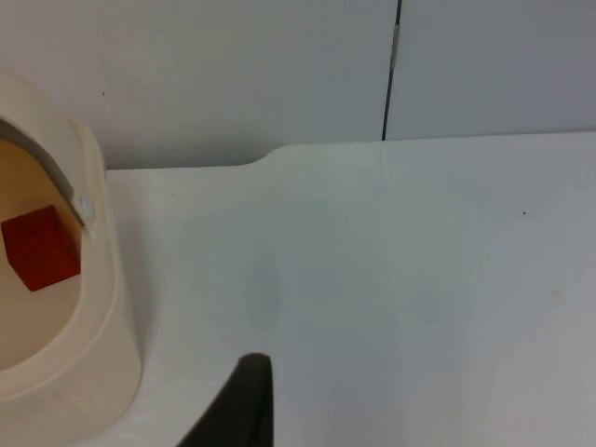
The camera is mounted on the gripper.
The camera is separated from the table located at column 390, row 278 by 52.4 centimetres.
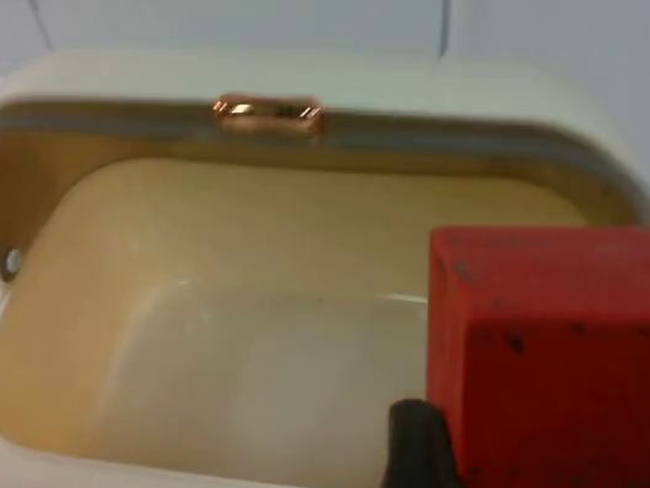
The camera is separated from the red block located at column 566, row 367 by 9.0 centimetres.
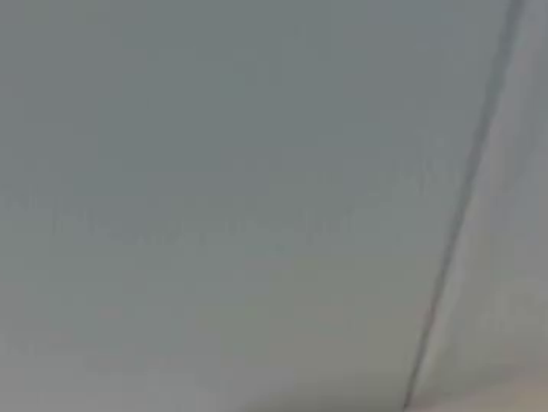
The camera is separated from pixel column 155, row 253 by 53.8 centimetres.
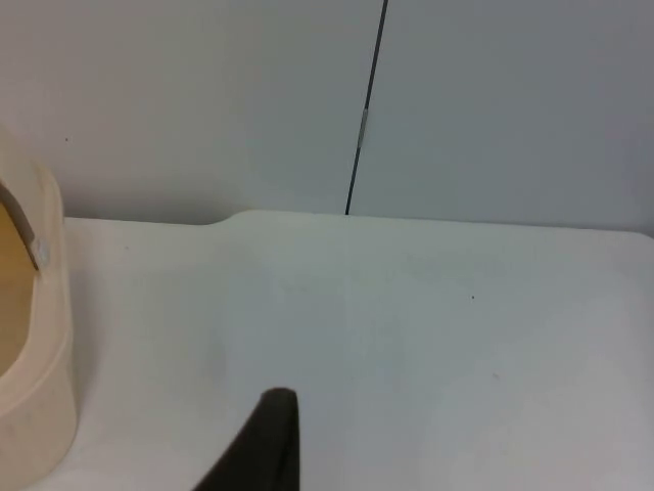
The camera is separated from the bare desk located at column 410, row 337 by 60.0 centimetres.
